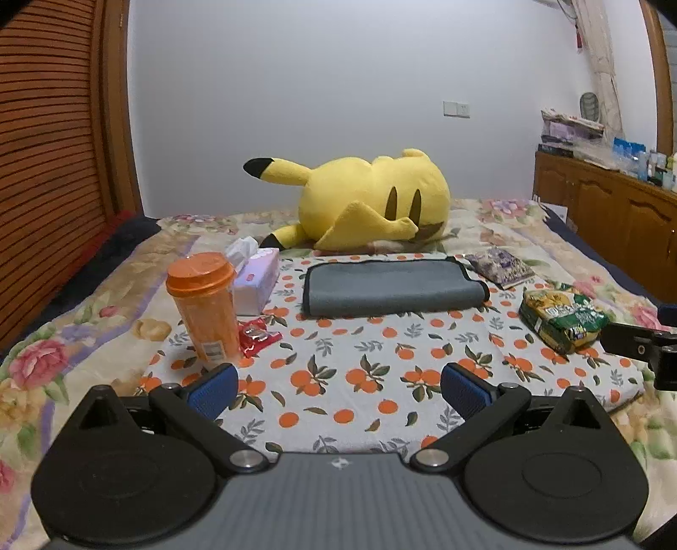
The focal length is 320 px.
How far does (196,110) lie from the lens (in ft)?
4.853

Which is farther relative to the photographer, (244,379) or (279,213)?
(279,213)

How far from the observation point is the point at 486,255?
0.603 metres

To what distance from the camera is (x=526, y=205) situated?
3.427 ft

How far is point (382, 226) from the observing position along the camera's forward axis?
69.1 cm

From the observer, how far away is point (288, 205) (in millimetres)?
1811

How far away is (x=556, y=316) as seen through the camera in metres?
0.386

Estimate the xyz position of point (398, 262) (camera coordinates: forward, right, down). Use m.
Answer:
(0.635, 0.115, -0.062)

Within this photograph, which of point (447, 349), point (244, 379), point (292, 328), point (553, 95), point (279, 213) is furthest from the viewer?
point (553, 95)

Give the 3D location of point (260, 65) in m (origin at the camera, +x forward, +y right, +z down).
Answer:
(1.386, -0.458, -1.282)

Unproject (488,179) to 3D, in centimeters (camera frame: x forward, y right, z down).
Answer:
(176.1, 93.6, -72.8)

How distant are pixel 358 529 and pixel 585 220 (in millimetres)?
1885

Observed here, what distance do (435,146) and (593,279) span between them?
4.437ft

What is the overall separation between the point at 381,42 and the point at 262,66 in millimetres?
689

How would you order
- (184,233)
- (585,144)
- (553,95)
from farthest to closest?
(553,95) → (585,144) → (184,233)

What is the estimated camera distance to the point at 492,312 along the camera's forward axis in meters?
0.476

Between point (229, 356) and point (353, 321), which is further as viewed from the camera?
point (353, 321)

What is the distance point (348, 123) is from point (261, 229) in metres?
1.033

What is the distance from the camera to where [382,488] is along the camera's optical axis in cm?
5.1

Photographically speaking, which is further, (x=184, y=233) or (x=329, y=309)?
(x=184, y=233)

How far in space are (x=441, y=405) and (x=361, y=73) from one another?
1.765 metres

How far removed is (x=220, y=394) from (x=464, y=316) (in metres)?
0.428

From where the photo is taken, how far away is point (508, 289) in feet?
1.795
